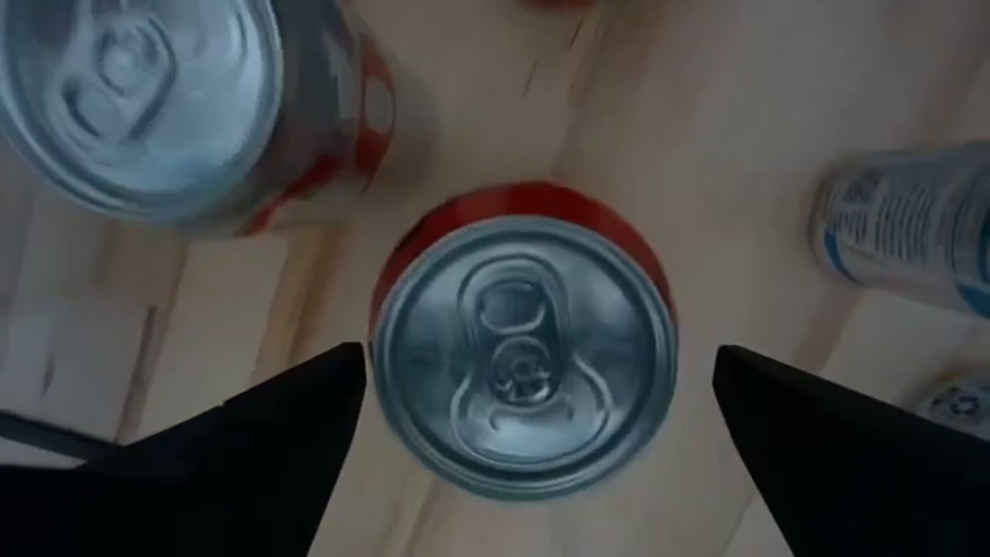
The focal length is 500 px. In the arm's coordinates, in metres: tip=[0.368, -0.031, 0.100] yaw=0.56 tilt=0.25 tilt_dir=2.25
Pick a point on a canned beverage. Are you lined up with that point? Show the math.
Canned beverage: pixel (523, 333)
Going straight down, the gripper lands at: (544, 369)
Gap right in the picture ≈ -0.004 m
Gap up in the picture ≈ 0.011 m
Picture right, in the arm's axes = (cos(yaw), sin(yaw)) = (cos(0.56), sin(0.56)) = (0.847, 0.531)
Picture up, in the arm's axes = (-sin(yaw), cos(yaw)) = (-0.531, 0.847)
Move = gap right * picture right + gap up * picture up = -0.004 * (0.847, 0.531) + 0.011 * (-0.531, 0.847) = (-0.009, 0.007) m
New position = tip + move = (0.368, -0.031) + (-0.009, 0.007) = (0.359, -0.024) m
Length of the move = sqrt((-0.009)^2 + 0.007^2) = 0.011 m
Lined up (within 0.02 m)? 0.011 < 0.02, so yes
